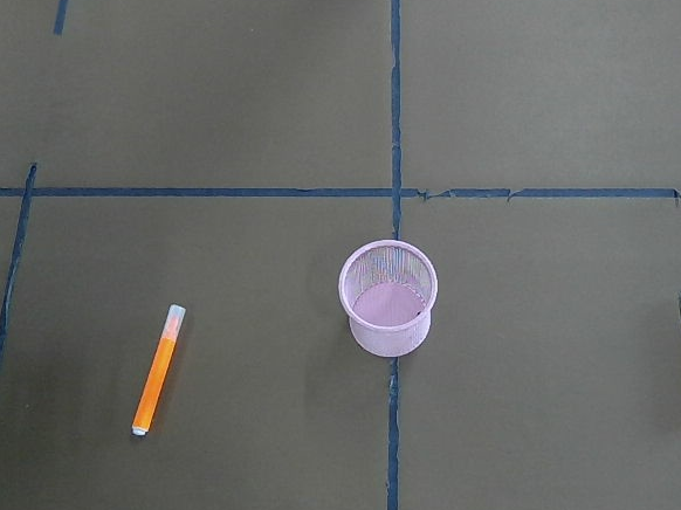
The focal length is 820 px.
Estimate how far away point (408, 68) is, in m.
0.96
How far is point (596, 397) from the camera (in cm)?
82.1
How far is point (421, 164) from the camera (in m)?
0.91
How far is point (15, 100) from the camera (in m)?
0.93
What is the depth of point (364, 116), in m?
0.93
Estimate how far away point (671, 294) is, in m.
0.86
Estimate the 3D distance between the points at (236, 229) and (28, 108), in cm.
28.9
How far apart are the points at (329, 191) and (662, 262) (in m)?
0.37
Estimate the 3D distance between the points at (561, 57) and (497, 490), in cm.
50.8
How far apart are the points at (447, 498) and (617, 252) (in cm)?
31.8
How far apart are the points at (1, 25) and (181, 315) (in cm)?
44.3
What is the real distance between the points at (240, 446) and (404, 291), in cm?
22.6
